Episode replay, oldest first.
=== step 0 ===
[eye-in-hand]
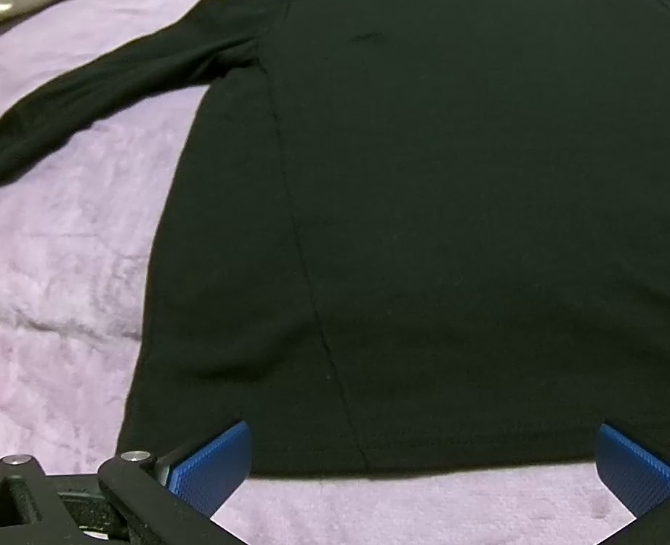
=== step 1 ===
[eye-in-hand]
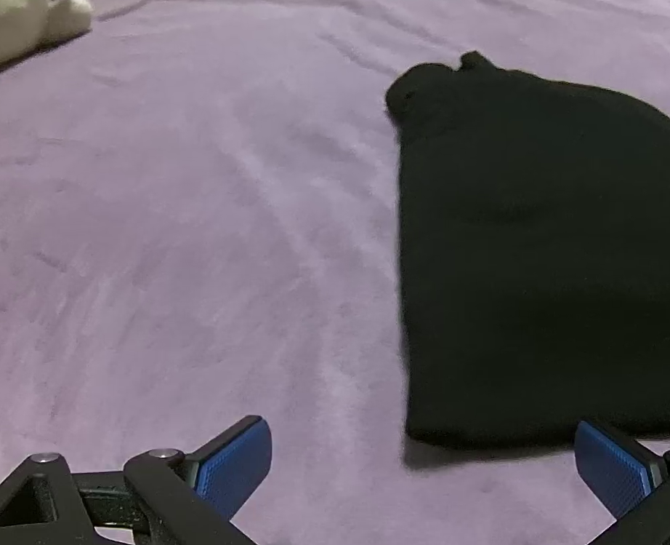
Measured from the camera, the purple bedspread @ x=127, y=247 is 323 millimeters away.
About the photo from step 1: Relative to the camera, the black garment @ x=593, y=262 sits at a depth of 228 millimeters.
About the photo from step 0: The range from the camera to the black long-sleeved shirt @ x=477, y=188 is 291 millimeters.
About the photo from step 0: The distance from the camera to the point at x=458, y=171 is 300 millimeters.
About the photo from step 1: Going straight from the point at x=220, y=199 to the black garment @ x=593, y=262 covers 226 millimeters.
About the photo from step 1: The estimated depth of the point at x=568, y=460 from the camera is 202 millimeters.
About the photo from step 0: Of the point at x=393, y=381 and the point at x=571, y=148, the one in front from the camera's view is the point at x=393, y=381.
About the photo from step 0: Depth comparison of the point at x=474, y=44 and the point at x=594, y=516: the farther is the point at x=474, y=44.
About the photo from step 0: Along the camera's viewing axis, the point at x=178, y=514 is 77 millimeters out.
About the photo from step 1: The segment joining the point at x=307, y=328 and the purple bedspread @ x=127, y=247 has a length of 136 millimeters.
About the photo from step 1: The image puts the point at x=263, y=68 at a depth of 445 millimeters.
